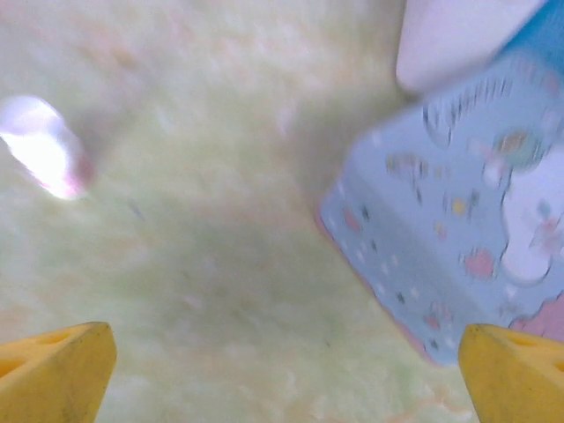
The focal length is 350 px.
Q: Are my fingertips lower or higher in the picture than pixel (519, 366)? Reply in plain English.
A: The fingertips are higher in the picture.
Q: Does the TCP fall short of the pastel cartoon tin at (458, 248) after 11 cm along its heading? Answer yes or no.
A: No
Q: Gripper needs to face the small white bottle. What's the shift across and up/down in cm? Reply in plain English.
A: Translate 11.9 cm left and 2.0 cm up.
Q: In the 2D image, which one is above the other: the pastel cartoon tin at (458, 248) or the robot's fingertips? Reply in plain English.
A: In the 2D image, the pastel cartoon tin at (458, 248) is above the robot's fingertips.
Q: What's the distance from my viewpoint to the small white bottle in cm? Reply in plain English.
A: I'd say 16.4 cm.
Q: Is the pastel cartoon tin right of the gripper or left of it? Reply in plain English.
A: Right, no doubt.
